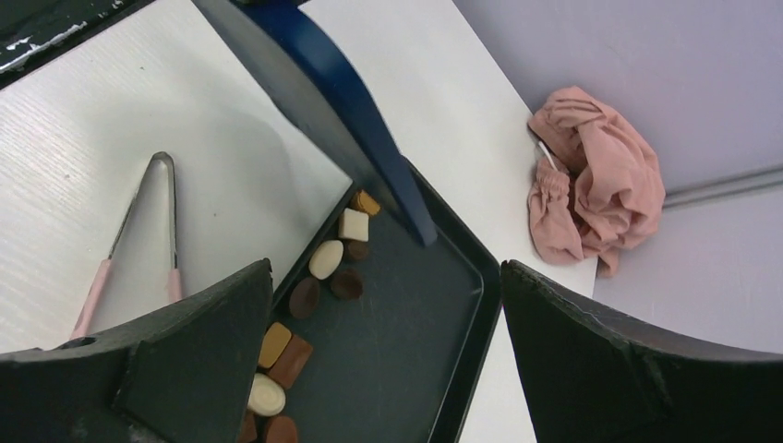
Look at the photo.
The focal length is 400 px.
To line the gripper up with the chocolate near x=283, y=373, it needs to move 7.9 centimetres to the left.
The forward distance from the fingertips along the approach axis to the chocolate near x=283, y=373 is 2.1 centimetres.
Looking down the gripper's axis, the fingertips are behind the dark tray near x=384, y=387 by 3.6 centimetres.
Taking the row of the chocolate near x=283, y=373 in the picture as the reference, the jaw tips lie above it.
